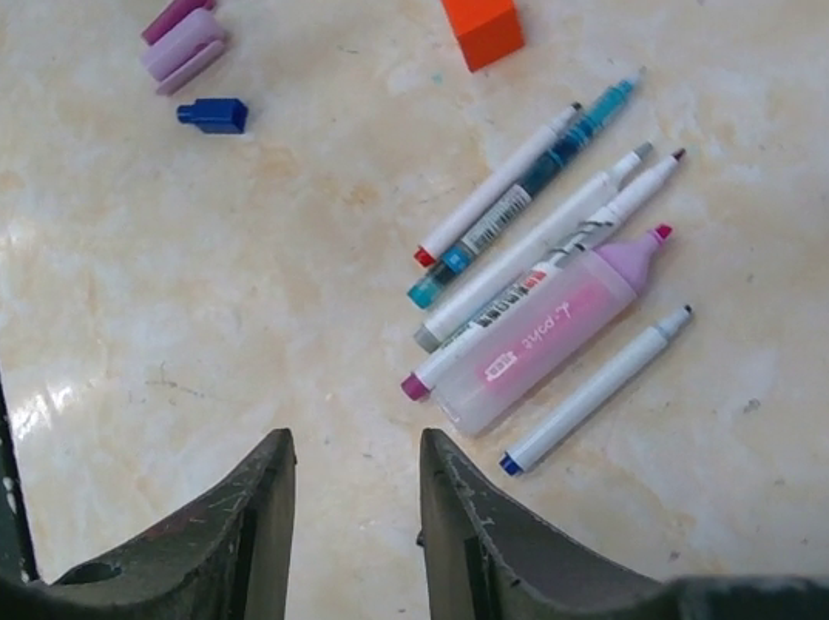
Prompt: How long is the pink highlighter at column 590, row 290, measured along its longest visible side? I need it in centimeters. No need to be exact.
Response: Estimated 10 cm.

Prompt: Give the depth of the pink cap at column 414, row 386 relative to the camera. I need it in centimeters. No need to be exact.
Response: Roughly 25 cm.

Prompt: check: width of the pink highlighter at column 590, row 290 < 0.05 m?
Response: yes

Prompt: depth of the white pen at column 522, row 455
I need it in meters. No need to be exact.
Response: 0.24 m from the camera.

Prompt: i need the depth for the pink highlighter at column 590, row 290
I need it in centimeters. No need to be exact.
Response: Maybe 23 cm.

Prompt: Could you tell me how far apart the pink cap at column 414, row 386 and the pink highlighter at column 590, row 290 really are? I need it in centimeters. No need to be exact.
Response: Around 7 cm, point to point.

